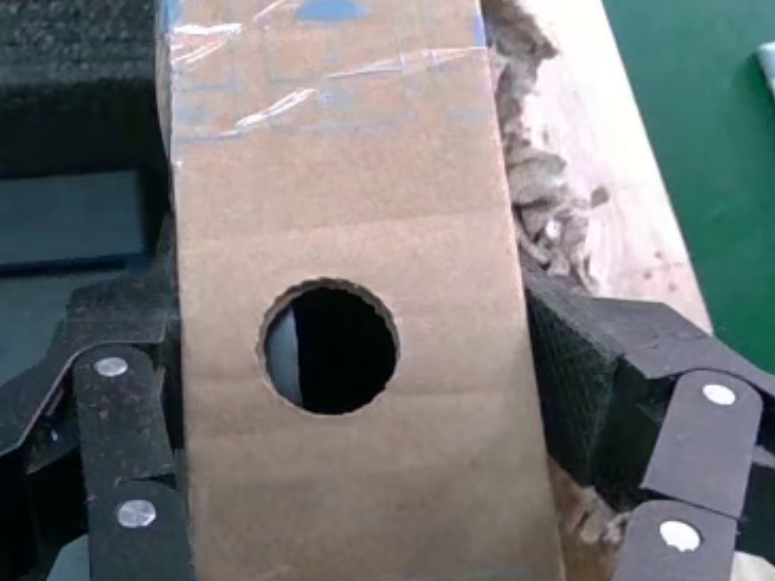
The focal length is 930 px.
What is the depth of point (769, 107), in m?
1.06
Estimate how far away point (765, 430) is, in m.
0.11
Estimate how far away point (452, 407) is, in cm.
12.7
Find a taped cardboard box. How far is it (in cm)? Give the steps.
Pixel: (371, 496)
Edges: (180, 274), (509, 229)
Apparent span = √((509 − 180)² + (274 − 229)²) = 332 px
Real span ≈ 4.7 cm
Distance = focal length × real span / apparent span = 930 × 4.7 / 332 = 13.2 cm
